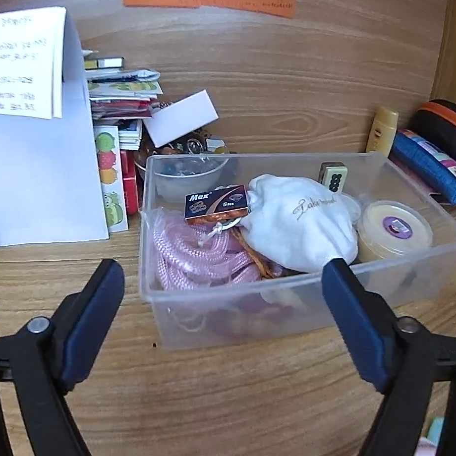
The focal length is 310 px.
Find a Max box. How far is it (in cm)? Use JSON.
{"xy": [217, 203], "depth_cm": 22.1}
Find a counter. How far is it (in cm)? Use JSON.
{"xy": [224, 407], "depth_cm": 15.3}
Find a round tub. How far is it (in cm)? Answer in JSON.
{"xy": [395, 232], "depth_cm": 21.2}
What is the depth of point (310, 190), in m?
0.214
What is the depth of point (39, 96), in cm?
15.3
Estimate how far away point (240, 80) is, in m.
0.356
